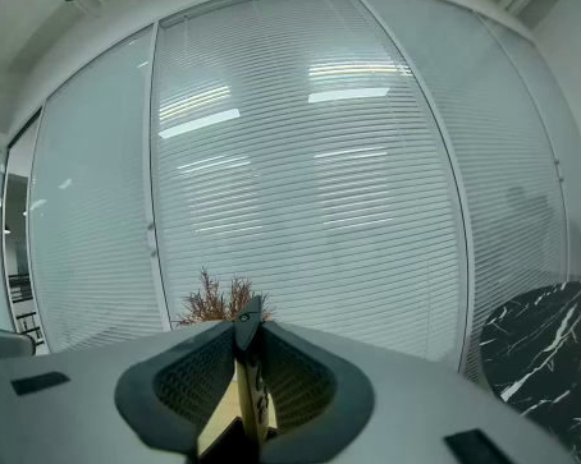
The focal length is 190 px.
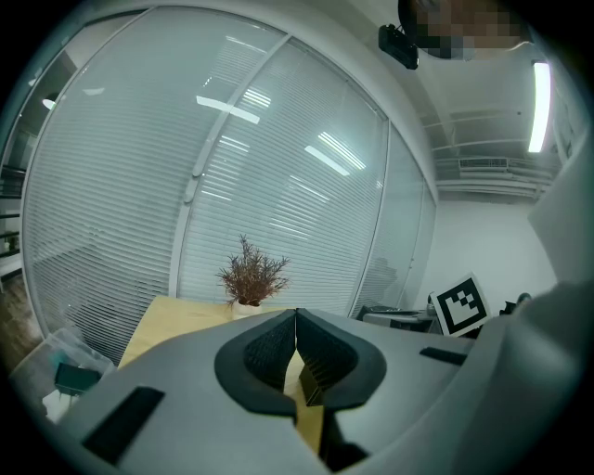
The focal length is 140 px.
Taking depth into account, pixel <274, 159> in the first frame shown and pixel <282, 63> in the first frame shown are 42.9 cm apart.
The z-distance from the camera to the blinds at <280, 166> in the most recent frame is 59.5 cm.
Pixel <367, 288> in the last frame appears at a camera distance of 104.6 cm.
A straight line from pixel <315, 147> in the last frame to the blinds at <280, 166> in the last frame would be 24.3 cm long.
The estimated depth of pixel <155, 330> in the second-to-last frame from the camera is 57.4 cm.
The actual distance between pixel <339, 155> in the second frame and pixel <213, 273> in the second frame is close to 90.8 cm.
